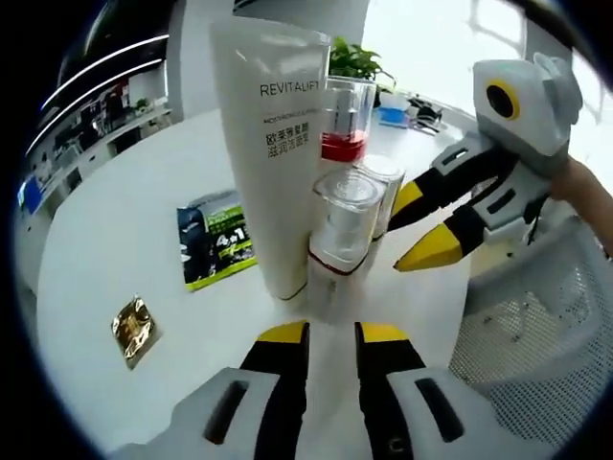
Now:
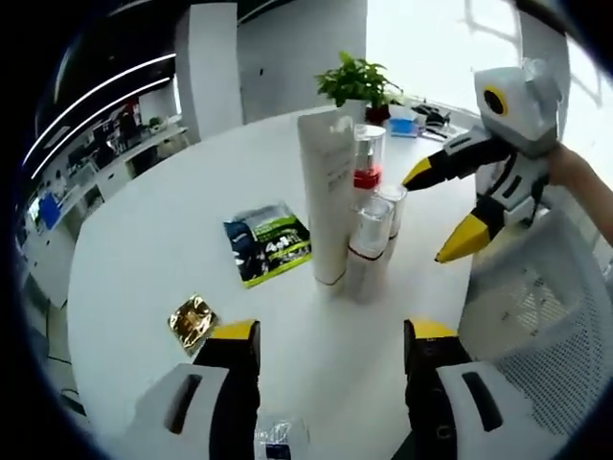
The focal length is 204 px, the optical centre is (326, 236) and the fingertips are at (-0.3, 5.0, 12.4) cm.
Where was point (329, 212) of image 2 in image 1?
[270, 188]
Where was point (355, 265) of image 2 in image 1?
[320, 275]
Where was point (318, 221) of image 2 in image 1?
[249, 199]
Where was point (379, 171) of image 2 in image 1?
[364, 139]
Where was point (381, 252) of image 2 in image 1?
[360, 261]
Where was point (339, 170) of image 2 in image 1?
[290, 118]
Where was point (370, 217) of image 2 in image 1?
[345, 205]
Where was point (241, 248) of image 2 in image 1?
[190, 240]
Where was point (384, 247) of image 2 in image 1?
[365, 254]
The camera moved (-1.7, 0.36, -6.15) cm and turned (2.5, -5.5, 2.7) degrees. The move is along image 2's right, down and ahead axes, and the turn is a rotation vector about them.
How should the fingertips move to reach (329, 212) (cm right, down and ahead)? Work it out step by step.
Same point in image 1: (270, 188)
Lens distortion: small
With the camera's turn undone = (270, 188) rotated by (-2.5, 5.5, -2.7) degrees = (289, 200)
Disparity in x = 289 - 329 = -40 px
Pixels from centre = 289 - 326 = -37 px
Depth = (focal length · move right - pixels from centre · move ahead) / disparity = (204 · (-1.7) - (-37) · (-6.15)) / (-40) = (-346.8 - 227.55) / (-40) = -574.35 / (-40) = 14.4 cm
Right of the camera = (x - centre x) · depth / focal length = (329 - 326) · 14.4 / 204 = 0.2 cm
Down from the camera = (y - centre y) · depth / focal length = (212 - 236) · 14.4 / 204 = -1.7 cm
From the fingertips = (right, down, depth) - fingertips = (0.2, -1.7, 14.4) - (-0.3, 5.0, 12.4) = (0.5, -6.7, 2.0) cm
If I closed now, would that point be between the fingertips? no
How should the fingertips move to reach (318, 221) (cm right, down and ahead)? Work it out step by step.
Same point in image 1: (249, 199)
Lens distortion: small
With the camera's turn undone = (249, 199) rotated by (-2.5, 5.5, -2.7) degrees = (270, 212)
Disparity in x = 270 - 318 = -48 px
Pixels from centre = 270 - 326 = -56 px
Depth = (focal length · move right - pixels from centre · move ahead) / disparity = (204 · (-1.7) - (-56) · (-6.15)) / (-48) = (-346.8 - 344.4) / (-48) = -691.2 / (-48) = 14.4 cm
Right of the camera = (x - centre x) · depth / focal length = (318 - 326) · 14.4 / 204 = -0.6 cm
Down from the camera = (y - centre y) · depth / focal length = (221 - 236) · 14.4 / 204 = -1.1 cm
From the fingertips = (right, down, depth) - fingertips = (-0.6, -1.1, 14.4) - (-0.3, 5.0, 12.4) = (-0.3, -6.1, 2.0) cm
If I closed now, would that point be between the fingertips? no
